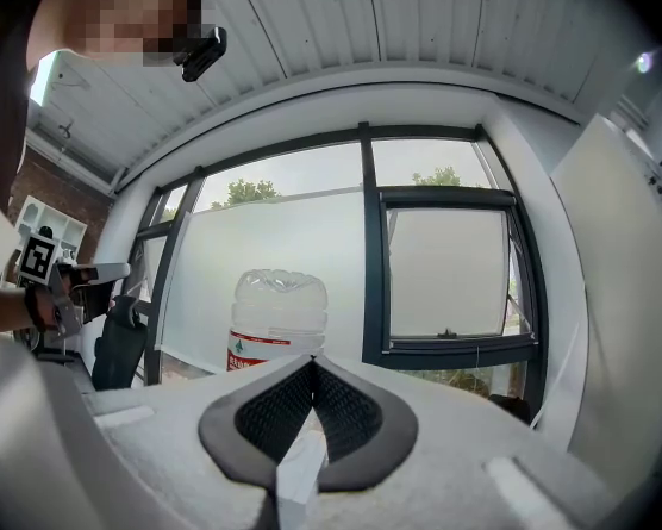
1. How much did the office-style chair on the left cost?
The photo doesn't show what the chair cost, so I can't tell.
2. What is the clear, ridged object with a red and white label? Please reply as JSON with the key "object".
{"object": "large plastic bottle"}
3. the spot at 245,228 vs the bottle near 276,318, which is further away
The spot at 245,228
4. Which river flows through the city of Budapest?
The Danube
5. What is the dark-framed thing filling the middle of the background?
It is a large window with some of its panes covered in a whitish layer.
